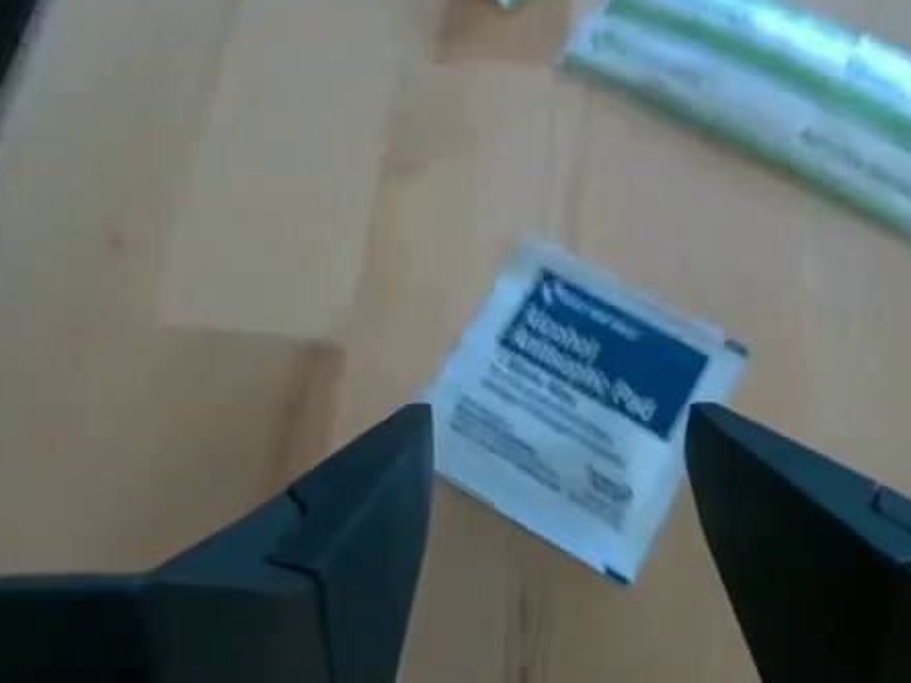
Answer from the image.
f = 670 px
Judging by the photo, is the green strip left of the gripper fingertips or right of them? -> Right
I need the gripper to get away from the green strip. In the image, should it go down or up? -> Down
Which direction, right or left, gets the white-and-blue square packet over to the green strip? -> Right
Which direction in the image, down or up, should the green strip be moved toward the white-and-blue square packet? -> Down
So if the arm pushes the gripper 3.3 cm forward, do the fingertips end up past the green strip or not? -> No
